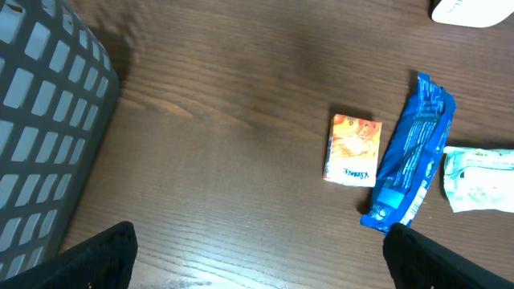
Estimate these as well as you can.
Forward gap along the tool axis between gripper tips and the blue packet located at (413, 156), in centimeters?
18.2 centimeters.
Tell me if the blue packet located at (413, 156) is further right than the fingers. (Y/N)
Y.
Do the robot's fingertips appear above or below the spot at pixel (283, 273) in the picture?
Above.
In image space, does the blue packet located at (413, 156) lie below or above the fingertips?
Above.
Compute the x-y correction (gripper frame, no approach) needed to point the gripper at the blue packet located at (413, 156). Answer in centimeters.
Right: 17.0 centimeters, down: 6.4 centimeters.
